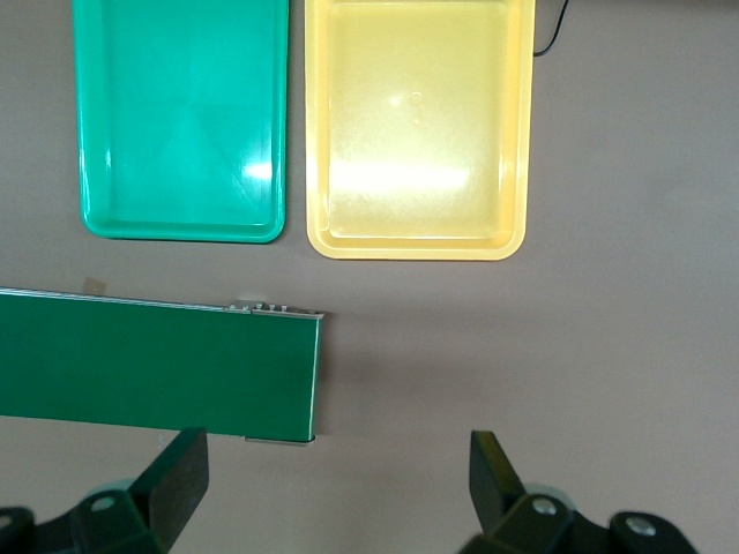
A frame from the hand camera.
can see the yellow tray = Yep.
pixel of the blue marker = Blue marker not visible.
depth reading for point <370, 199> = 22 inches.
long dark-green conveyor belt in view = Yep.
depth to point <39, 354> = 21 inches.
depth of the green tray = 22 inches.
